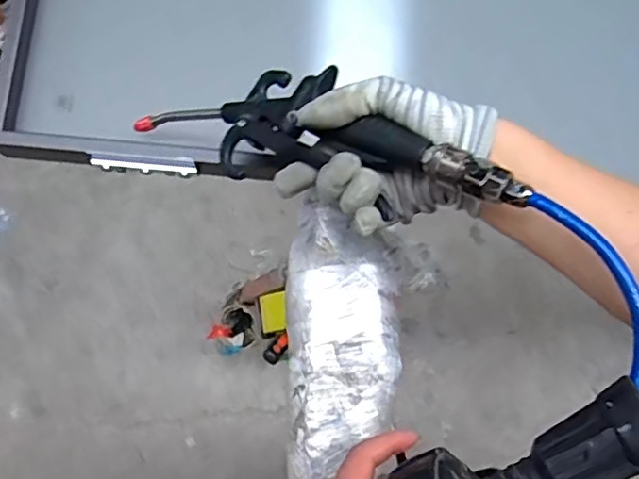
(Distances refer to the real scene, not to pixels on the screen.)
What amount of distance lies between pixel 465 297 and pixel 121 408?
2.619ft

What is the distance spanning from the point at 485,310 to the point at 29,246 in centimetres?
104.8

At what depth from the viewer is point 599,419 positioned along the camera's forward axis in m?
0.292

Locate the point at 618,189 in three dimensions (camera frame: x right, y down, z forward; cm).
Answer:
(16.9, -2.8, 34.1)

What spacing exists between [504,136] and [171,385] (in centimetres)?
111.9

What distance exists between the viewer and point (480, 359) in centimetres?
136.4

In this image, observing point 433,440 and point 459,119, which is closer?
point 459,119

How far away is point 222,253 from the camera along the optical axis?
4.564ft

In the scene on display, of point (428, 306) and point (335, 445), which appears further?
point (428, 306)

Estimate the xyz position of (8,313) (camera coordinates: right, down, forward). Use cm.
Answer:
(-69.6, 16.6, 134.0)

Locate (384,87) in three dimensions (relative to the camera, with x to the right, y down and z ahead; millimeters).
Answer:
(40, -95, 373)

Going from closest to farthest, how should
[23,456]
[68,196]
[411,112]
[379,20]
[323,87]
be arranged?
[411,112]
[323,87]
[379,20]
[23,456]
[68,196]

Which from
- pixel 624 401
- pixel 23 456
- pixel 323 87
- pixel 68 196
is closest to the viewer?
pixel 624 401

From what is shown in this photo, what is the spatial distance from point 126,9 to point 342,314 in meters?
0.350

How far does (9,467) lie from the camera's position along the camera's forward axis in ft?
4.010

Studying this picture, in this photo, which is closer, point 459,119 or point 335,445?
point 459,119

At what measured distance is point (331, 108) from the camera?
0.378 m

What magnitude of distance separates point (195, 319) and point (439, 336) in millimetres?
551

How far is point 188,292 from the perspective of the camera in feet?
4.474

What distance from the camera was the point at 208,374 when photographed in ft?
4.369

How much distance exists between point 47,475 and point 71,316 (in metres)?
0.331

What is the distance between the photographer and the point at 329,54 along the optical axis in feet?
1.951

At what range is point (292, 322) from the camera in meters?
0.524
